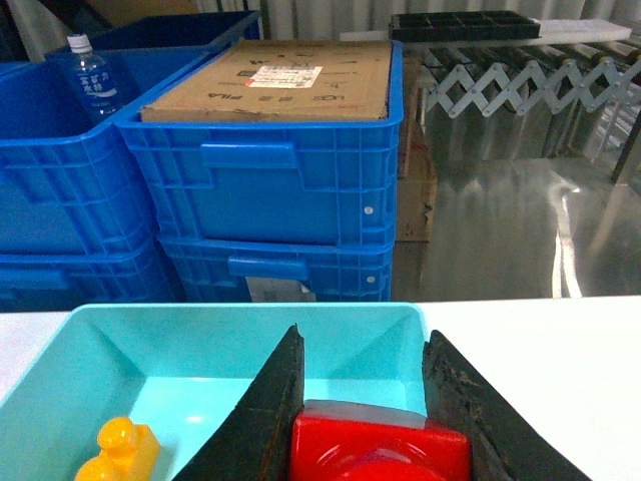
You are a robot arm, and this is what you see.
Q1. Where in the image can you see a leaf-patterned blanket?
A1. not in frame

Q2. Give the pixel coordinates of a red block.
A2. (381,452)

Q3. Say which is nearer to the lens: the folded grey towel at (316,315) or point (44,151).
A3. not in frame

Q4. How far off is point (532,348) from whoever took this picture in inches?
A4. 17.3

Q5. Work out how far point (378,241) is from the camera's viewpoint. (in inches)
A5. 19.5

